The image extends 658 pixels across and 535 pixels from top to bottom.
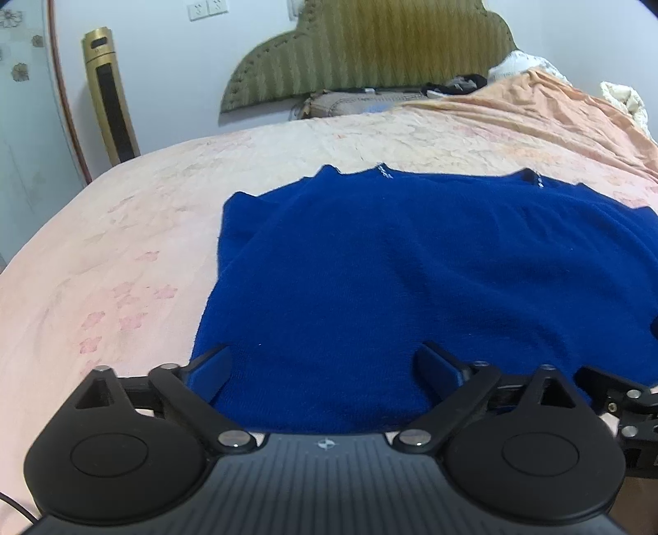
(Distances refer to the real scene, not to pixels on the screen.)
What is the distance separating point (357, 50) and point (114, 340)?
152.1cm

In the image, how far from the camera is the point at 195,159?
47.5 cm

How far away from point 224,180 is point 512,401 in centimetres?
37.6

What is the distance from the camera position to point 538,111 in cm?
53.4

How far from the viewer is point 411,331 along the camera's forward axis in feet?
0.503

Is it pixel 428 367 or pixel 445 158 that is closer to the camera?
pixel 428 367

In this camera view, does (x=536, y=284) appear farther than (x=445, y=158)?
No

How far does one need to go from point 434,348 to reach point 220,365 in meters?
0.095

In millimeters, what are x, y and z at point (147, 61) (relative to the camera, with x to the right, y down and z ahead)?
(-786, -936, 945)

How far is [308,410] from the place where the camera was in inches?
4.90

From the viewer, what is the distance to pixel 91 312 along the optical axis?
192 millimetres

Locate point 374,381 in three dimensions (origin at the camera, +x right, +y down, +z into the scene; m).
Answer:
(0.022, 0.050, 0.133)

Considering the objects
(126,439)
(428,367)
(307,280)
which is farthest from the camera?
(307,280)

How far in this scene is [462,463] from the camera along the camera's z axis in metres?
0.048

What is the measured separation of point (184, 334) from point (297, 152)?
1.092ft

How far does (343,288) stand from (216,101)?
4.458 ft

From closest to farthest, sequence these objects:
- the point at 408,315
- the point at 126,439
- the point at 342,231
the point at 126,439
the point at 408,315
the point at 342,231

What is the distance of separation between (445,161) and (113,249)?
406 millimetres

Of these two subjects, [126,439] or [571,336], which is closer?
[126,439]

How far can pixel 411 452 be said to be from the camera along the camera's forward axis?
56mm

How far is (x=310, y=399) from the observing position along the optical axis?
0.422 ft

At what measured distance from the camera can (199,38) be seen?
3.181 feet

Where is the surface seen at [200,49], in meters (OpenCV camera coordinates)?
(-0.547, -0.981, 1.002)
